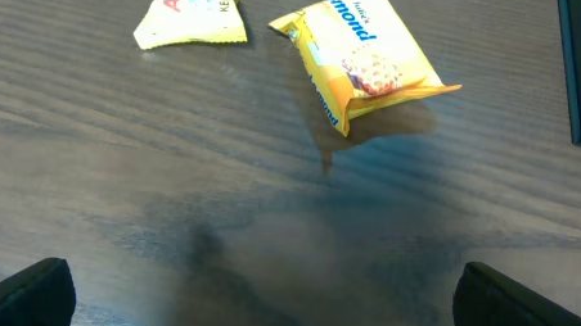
Will the fingertips stop short of the yellow snack packet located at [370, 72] if the gripper is pushed forward 9.5 in? Answer yes or no.
no
The gripper stays where it is. In which sideways direction in the picture should the yellow snack packet be moved to line up with it?
left
In the camera frame, which vertical direction should the end effector take to move away from the yellow snack packet: up or down?
down
